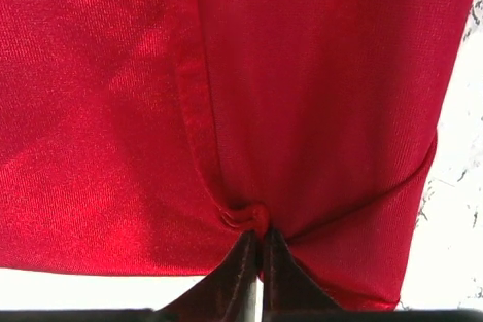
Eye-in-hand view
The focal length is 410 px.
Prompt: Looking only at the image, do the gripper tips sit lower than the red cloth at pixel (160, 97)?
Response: Yes.

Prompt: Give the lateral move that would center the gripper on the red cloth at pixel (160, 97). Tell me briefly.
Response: Probably 2.9 cm left.

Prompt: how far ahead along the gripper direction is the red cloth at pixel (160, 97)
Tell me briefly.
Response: 1.5 cm.

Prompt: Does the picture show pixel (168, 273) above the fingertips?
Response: No.

